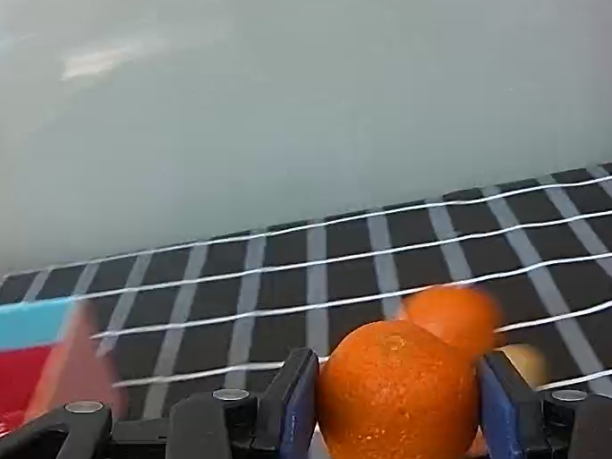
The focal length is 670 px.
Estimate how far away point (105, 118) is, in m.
0.442
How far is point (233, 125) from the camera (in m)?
0.457
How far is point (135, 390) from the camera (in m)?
0.298
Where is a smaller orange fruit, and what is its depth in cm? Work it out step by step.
Pixel: (462, 316)
Opposite edges: (419, 290), (498, 338)
Size in the image = sqrt((498 - 419)^2 + (338 - 290)^2) = 92 px
Actual size ≈ 3.8 cm
Depth = focal length * actual size / size in the image = 670 * 3.8 / 92 = 27.7 cm
